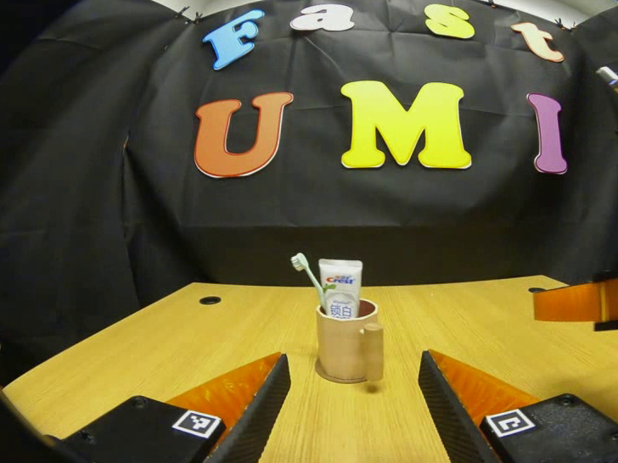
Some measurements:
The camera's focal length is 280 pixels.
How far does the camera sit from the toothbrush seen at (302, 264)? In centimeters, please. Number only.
31.3
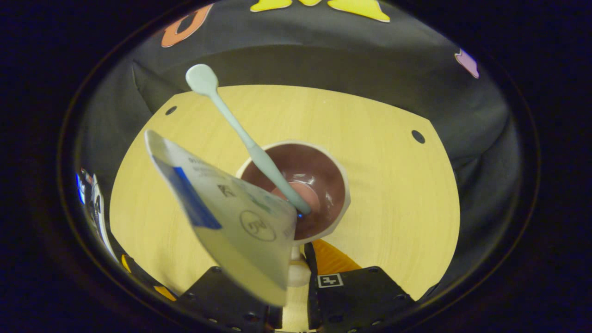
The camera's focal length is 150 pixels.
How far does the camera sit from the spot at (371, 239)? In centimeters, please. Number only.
17.3
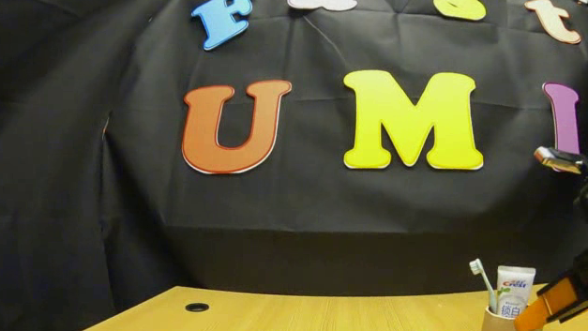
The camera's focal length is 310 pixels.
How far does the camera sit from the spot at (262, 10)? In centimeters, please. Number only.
85.1
